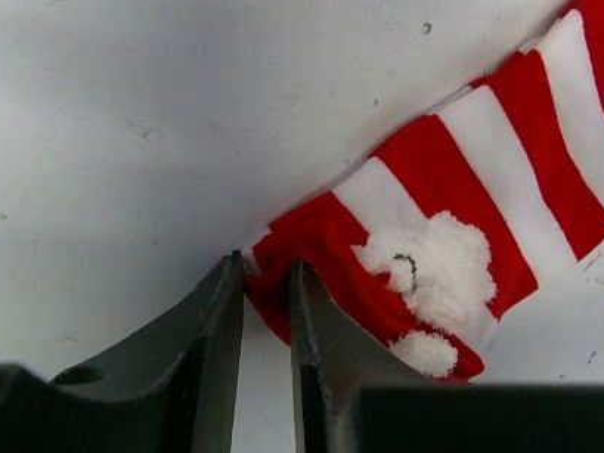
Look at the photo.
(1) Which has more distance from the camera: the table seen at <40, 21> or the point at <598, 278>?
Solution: The point at <598, 278>.
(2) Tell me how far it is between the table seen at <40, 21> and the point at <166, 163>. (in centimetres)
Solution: 4.0 cm.
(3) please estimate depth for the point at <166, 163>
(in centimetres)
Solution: 13.4 cm.
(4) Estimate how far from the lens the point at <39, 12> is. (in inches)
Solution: 4.3 in.
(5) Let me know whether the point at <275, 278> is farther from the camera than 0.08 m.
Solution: Yes.
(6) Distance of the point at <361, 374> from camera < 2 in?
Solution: No.
